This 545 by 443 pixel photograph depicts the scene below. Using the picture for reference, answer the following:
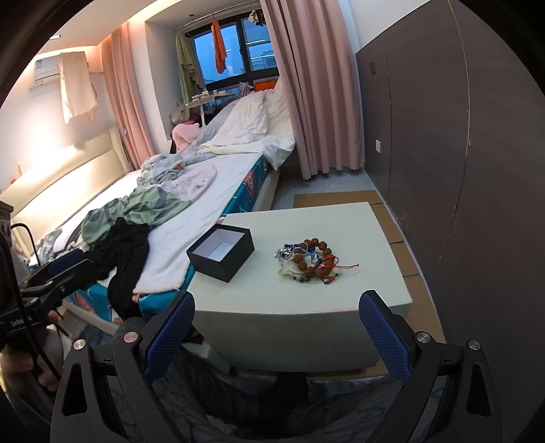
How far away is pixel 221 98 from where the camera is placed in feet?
7.53

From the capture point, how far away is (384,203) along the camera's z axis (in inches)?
54.57

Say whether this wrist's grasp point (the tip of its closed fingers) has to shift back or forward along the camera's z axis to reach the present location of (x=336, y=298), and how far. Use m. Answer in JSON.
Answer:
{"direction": "forward", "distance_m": 0.216}

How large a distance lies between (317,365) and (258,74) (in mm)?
3096

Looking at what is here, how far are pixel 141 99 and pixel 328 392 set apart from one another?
293.7 centimetres

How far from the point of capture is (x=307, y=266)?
404mm

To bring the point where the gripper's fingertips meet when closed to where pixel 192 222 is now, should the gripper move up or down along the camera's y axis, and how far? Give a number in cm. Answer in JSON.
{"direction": "up", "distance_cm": 7.6}

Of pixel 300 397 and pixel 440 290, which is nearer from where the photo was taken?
pixel 300 397

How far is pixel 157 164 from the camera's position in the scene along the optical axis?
3.882ft

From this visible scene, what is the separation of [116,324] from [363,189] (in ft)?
5.98

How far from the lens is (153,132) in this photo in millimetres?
1939

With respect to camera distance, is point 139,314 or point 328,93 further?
point 328,93

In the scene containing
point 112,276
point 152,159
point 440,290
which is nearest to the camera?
point 112,276

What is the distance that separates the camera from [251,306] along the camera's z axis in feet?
1.19

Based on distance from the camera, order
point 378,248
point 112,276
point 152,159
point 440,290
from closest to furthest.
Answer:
1. point 378,248
2. point 112,276
3. point 440,290
4. point 152,159

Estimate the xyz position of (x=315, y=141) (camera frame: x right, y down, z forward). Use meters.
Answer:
(0.355, -0.824, 1.719)

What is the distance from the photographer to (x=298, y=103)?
58.12 inches

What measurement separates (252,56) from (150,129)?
1.70 m

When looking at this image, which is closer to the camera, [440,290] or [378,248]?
[378,248]

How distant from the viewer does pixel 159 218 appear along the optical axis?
28.37 inches

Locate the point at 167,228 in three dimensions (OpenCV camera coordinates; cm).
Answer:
(-37.5, -2.0, 66.2)

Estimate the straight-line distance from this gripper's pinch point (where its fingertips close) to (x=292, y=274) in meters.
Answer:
0.28

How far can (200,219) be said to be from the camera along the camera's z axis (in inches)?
26.27

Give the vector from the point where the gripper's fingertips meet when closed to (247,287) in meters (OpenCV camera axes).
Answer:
(-0.057, 0.069, 0.275)

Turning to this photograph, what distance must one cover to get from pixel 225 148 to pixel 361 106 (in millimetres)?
1274

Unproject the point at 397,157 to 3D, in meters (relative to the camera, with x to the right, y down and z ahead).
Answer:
(0.737, -0.467, 1.053)

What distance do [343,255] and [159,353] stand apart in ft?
1.35
